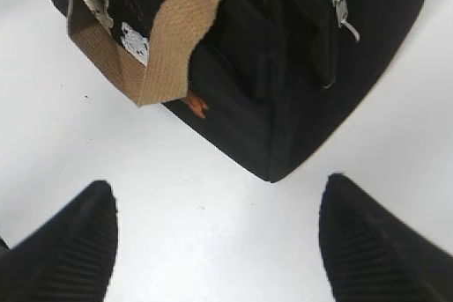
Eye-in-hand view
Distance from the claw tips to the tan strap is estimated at 0.12 m.
